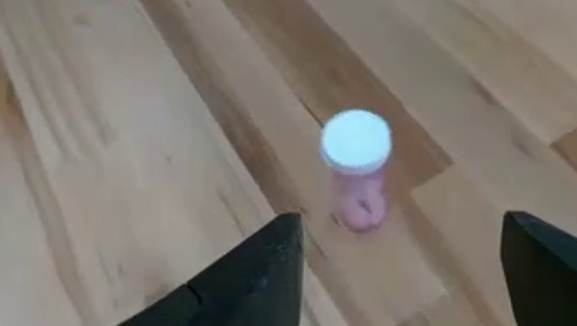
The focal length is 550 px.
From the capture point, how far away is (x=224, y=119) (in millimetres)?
303

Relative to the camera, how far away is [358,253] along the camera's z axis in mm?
250

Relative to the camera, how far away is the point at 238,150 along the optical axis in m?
0.29

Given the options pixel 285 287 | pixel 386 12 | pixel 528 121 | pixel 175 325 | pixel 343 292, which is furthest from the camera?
pixel 386 12

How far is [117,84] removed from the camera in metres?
0.33

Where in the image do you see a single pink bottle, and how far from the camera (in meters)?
(355, 170), 0.206 meters

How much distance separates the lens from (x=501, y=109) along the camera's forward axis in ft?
0.91

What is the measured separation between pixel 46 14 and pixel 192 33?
4.00 inches

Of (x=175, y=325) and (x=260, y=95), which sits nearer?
(x=175, y=325)

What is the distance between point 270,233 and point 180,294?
0.083 feet

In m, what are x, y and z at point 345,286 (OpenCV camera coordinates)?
(0.026, 0.054, 0.244)

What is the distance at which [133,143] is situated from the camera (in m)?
0.30

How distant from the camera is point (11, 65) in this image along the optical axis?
0.35 m

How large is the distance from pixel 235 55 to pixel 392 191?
129 millimetres

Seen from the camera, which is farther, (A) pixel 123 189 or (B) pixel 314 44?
(B) pixel 314 44

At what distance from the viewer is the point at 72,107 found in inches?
12.73

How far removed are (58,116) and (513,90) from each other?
251 millimetres

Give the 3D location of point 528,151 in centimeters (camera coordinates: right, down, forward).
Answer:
(12.1, -0.5, 26.3)
